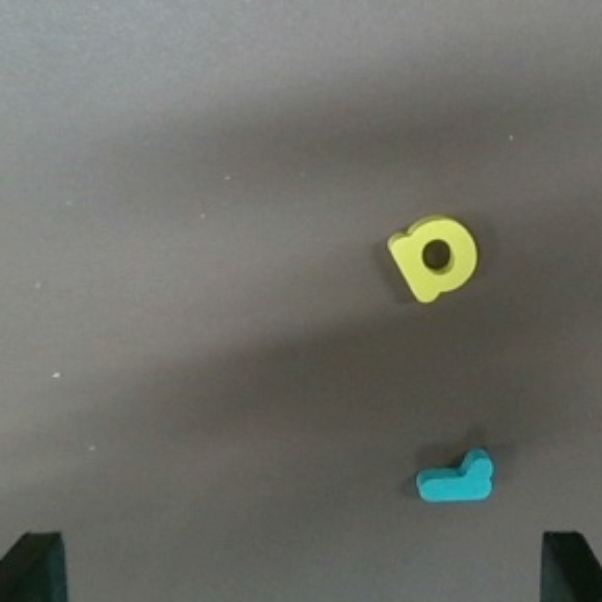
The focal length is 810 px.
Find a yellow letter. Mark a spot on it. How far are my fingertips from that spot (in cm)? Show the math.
Where the fingertips would meet: at (305, 549), depth ≈ 16.4 cm
Yellow letter: at (430, 282), depth ≈ 26.5 cm
Ahead = object depth - fingertip depth = 26.5 - 16.4 = 10.1 cm
Right of the fingertips ≈ 3.4 cm
Down from the fingertips ≈ -5.0 cm
Total distance = √(ahead² + right² + down²) = √(10.1² + 3.4² + (-5.0)²) = 11.8 cm
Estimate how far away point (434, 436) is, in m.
0.28
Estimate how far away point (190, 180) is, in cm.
25.4
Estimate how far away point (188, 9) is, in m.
0.24
